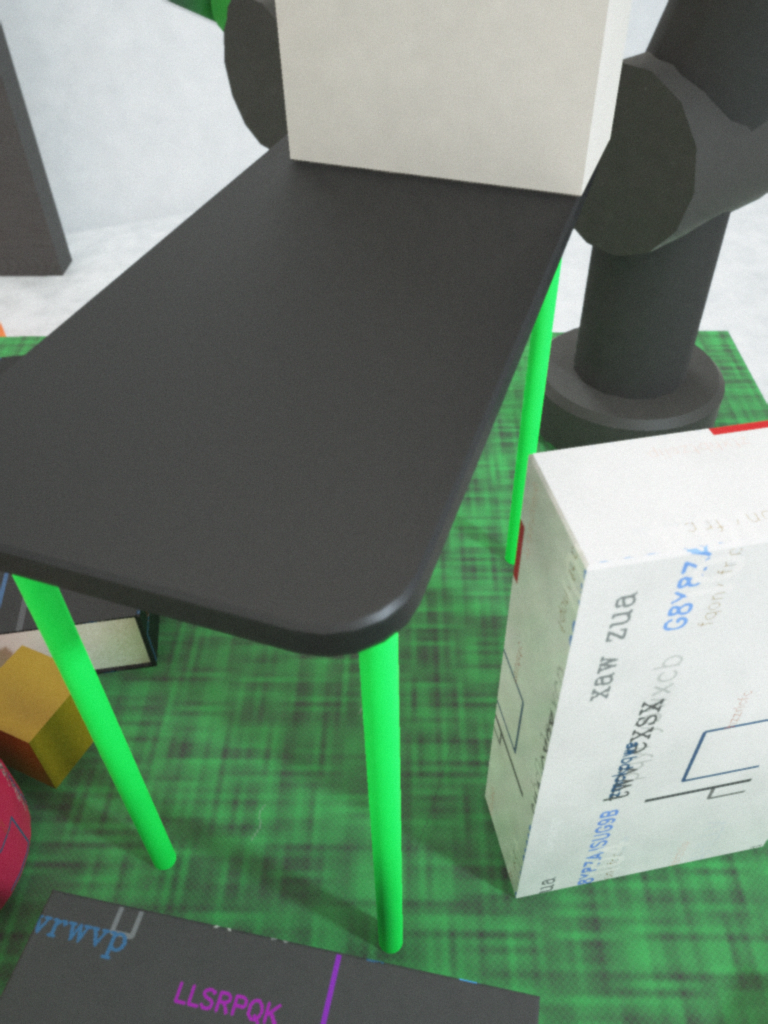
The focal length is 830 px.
Tell me how far into the scene the box located at (635, 660) sits, measured from the camera. Roughly is fine.
~198 mm
How far off is the cube located at (39, 719) from whoever took this picture? Roughly is fine.
~305 mm
Work out how far the point at (463, 885) is from the camera's viewpoint. Roughly is fine.
~291 mm
which one closer to camera, the point at (639, 22) or the point at (508, 242)?
the point at (508, 242)
Please determine whether the point at (574, 257) is closer to the camera than the point at (621, 614).
no
